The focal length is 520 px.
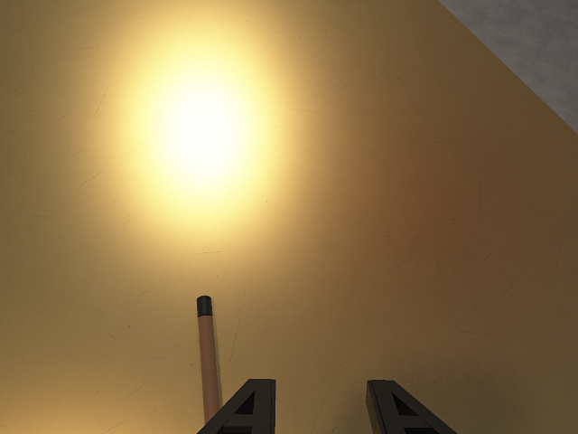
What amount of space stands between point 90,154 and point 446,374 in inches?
10.92

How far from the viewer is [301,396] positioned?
298 mm

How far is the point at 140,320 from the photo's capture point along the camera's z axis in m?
0.309

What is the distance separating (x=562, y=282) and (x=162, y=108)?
1.030 ft

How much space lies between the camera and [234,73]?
420 millimetres

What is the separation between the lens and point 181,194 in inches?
14.03

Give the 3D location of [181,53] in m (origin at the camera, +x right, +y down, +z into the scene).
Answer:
(-0.088, -0.133, 0.424)

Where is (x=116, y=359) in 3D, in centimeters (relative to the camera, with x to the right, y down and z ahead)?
(-9.9, 8.1, 29.6)

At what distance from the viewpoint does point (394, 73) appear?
443mm

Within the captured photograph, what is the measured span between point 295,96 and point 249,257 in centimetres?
14.8

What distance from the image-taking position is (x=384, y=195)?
1.237 feet

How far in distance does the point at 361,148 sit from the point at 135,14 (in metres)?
0.225

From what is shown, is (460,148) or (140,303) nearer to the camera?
(140,303)

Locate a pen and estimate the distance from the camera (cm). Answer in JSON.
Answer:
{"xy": [208, 358], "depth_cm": 29.3}

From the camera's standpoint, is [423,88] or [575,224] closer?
[575,224]

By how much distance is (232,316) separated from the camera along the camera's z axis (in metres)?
0.317

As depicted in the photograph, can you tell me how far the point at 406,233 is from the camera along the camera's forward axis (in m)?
0.363

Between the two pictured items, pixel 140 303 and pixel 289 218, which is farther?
pixel 289 218
